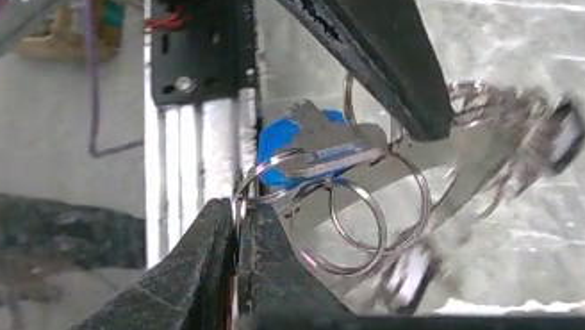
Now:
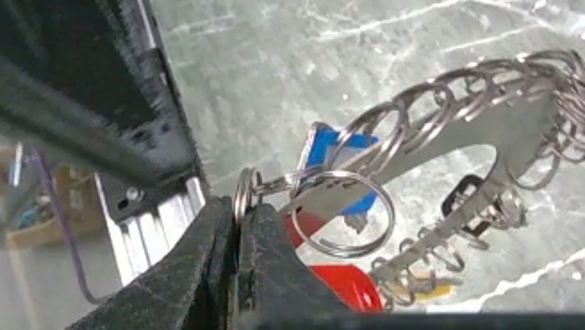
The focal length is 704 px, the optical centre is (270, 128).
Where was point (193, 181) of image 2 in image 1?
[248, 91]
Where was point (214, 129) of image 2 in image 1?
[286, 45]
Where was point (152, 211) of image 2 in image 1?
[196, 106]
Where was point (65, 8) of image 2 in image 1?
moved
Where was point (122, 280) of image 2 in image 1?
[145, 162]
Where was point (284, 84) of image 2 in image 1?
hidden
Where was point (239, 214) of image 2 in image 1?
on the gripper
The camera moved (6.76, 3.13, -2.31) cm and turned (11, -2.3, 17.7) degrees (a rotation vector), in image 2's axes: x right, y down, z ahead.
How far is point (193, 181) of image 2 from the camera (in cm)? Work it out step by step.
Same point in image 1: (248, 91)
Lens distortion: small
With the camera's turn undone = (248, 91) rotated by (-11, 2.3, -17.7) degrees = (286, 229)
Parallax in x = 286 − 193 = 93 px
Pixels from centre = 286 − 270 = 16 px
Depth = (focal length × move right − pixels from centre × move ahead) / parallax = (704 × 6.76 − 16 × (-2.31)) / 93 = (4759.04 − (-36.96)) / 93 = 4796 / 93 = 51.6 cm
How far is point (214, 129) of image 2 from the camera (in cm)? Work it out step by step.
Same point in image 1: (286, 45)
Lens distortion: small
With the camera's turn undone = (286, 45) rotated by (-11, 2.3, -17.7) degrees = (309, 173)
Parallax in x = 309 − 214 = 95 px
Pixels from centre = 309 − 270 = 39 px
Depth = (focal length × move right − pixels from centre × move ahead) / parallax = (704 × 6.76 − 39 × (-2.31)) / 95 = (4759.04 − (-90.09)) / 95 = 4849.13 / 95 = 51.0 cm
